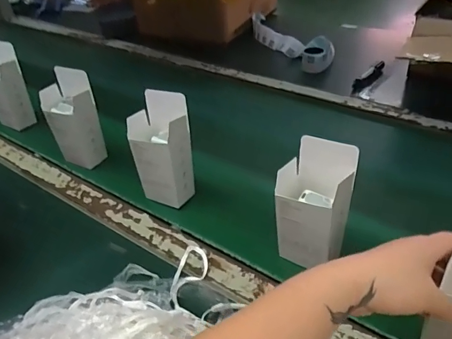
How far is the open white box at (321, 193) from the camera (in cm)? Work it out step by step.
Edge pixels: (322, 138), (298, 265)
Physical size ≈ 14.0 cm
Size in pixels = √((322 - 298)² + (265 - 138)²) = 129 px
Focal length ≈ 430 px
Distance from the camera = focal length · physical size / size in pixels = 430 · 14.0 / 129 = 46.7 cm
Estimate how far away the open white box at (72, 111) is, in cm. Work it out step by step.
Edge pixels: (58, 66), (86, 168)
Physical size ≈ 16.6 cm
Size in pixels = √((86 - 58)² + (168 - 66)²) = 106 px
Distance from the camera = focal length · physical size / size in pixels = 430 · 16.6 / 106 = 67.3 cm
